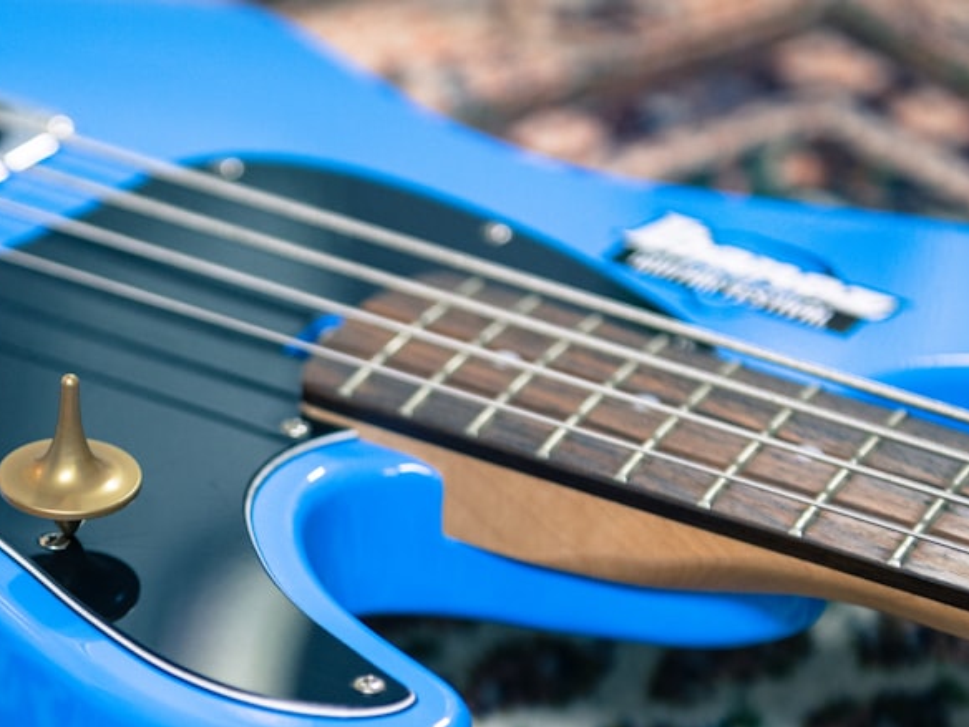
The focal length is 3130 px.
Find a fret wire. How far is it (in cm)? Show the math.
Pixel: (465, 356)
Endpoints: (400, 412), (540, 296)
Apparent size = sqrt((540 - 400)**2 + (412 - 296)**2) = 182 px
Real size ~ 3.9 cm
Distance = focal length * real size / apparent size = 3130 * 3.9 / 182 = 67.1 cm
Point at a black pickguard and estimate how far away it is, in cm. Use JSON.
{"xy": [126, 404], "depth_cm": 66.1}
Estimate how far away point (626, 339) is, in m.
0.68
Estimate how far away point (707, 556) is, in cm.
63.1
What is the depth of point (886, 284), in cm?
69.6
